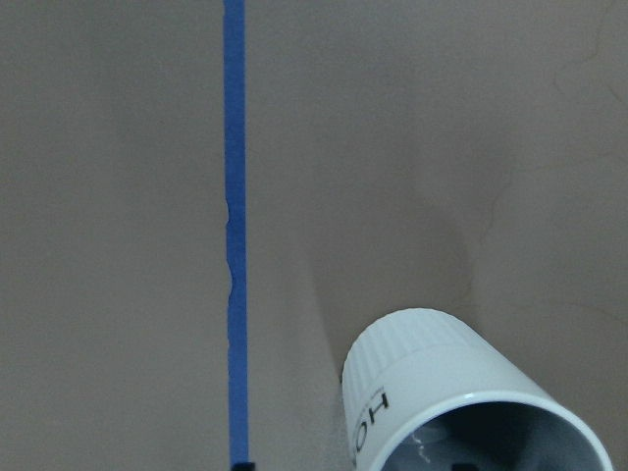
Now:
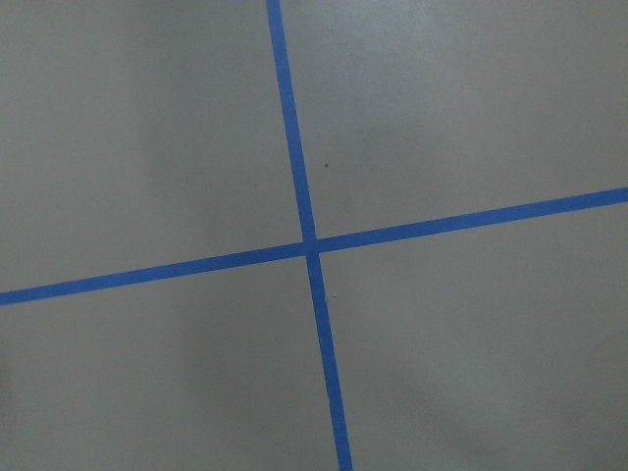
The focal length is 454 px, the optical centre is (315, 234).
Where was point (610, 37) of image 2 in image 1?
out of view
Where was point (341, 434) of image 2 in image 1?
[235, 67]
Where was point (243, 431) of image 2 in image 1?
[80, 41]
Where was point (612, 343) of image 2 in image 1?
out of view
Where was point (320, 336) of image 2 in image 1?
out of view
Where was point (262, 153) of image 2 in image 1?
out of view
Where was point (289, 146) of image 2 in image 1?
out of view
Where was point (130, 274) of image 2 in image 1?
out of view
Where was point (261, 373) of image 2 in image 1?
out of view
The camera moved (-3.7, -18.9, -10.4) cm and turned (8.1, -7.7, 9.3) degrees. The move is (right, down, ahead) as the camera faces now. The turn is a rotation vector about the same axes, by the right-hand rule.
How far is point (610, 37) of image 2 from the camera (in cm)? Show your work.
In image 1: out of view, so can't triangulate
Estimated depth ≈ 31.0 cm
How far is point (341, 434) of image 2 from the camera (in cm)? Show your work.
In image 1: (235, 67)
Lens distortion: small
Corrected for the turn = (235, 67) rotated by (-8.1, 7.7, -9.3) degrees = (279, 148)
Shift in y = 148 - 434 = -286 px
Pixels from centre = 148 - 234 = -86 px
Depth = (focal length × move down - pixels from centre × move ahead) / shift = (454 × (-18.9) - (-86) × (-10.4)) / (-286) = (-8580.6 - 894.4) / (-286) = -9475 / (-286) = 33.1 cm
